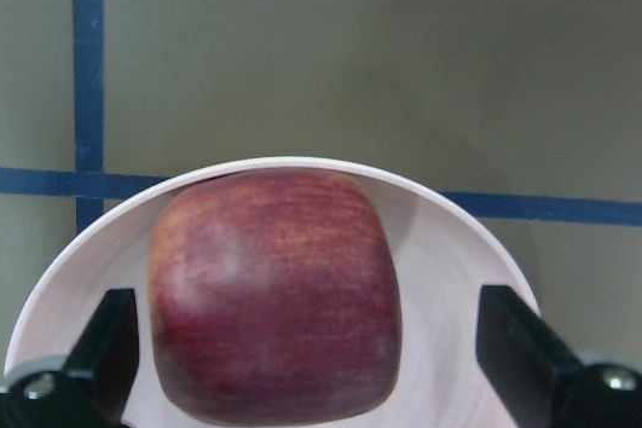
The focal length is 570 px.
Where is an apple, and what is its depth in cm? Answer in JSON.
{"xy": [275, 300], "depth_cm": 13.7}
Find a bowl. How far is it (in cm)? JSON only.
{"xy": [444, 412], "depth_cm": 23.5}
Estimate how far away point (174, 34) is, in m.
0.188
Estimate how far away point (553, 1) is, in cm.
19.2
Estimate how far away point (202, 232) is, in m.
0.147
